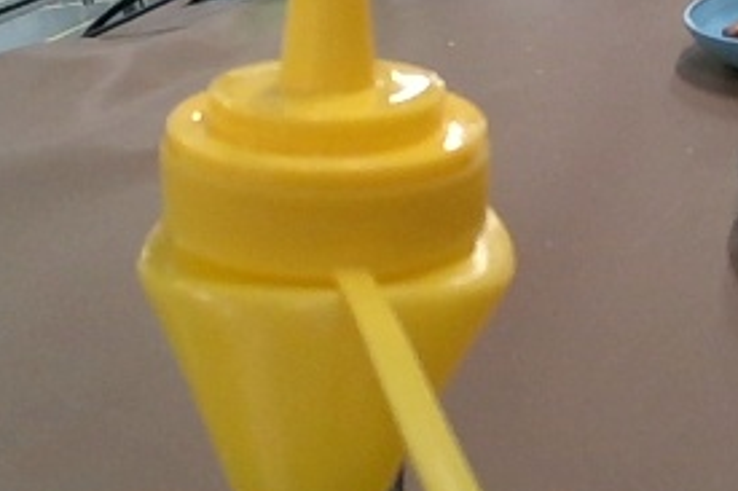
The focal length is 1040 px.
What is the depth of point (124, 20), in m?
1.05
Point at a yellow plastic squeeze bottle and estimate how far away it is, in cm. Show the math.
Location: (323, 162)
Edge pixels: (170, 336), (504, 236)
Size in the image = √((504 - 170)² + (336 - 236)²) = 349 px
Real size ≈ 4.0 cm
Distance from the camera = focal length · real size / size in the image = 1040 · 4.0 / 349 = 11.9 cm
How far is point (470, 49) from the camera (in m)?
0.76
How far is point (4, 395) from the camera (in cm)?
38.9
